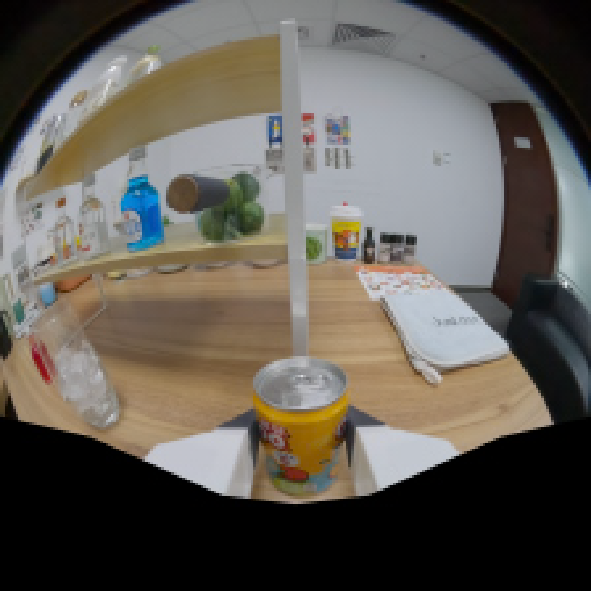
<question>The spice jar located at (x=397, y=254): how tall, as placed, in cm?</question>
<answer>Its top is 7 cm up.</answer>
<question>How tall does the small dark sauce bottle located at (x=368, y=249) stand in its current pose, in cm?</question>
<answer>It's 8 cm tall.</answer>
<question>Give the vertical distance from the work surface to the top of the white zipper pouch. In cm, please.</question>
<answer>Its top is 2 cm up.</answer>
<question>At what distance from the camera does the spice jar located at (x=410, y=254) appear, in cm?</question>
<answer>It's about 57 cm away.</answer>
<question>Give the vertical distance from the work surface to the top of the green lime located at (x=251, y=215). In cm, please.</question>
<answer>It reaches 18 cm.</answer>
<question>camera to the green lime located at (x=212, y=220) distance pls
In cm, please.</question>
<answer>Looks like 15 cm.</answer>
